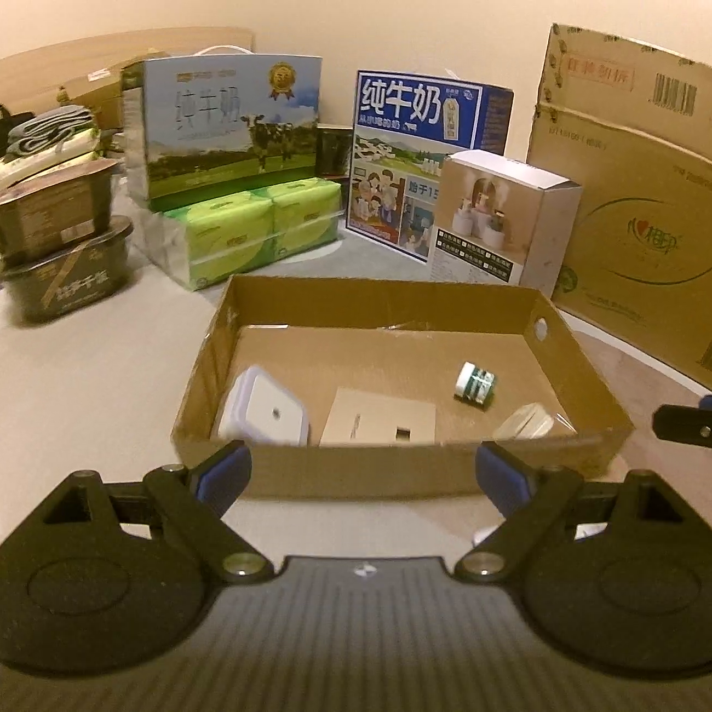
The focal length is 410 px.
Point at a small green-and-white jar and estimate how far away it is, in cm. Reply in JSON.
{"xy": [475, 383], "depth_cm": 35.5}
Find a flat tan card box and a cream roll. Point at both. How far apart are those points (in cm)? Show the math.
Flat tan card box: at (378, 424), depth ≈ 32.9 cm
Cream roll: at (526, 421), depth ≈ 30.7 cm
Offset in the image plane ≈ 11.9 cm
Depth offset = 32.9 - 30.7 = 2.2 cm
Straight-line distance = √(offset in the image plane² + depth offset²) = √(11.9² + 2.2²) = 12.1 cm
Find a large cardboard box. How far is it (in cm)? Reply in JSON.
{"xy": [677, 219], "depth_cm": 37.1}
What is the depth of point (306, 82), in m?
0.506
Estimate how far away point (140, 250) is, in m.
0.565
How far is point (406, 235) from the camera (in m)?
0.612
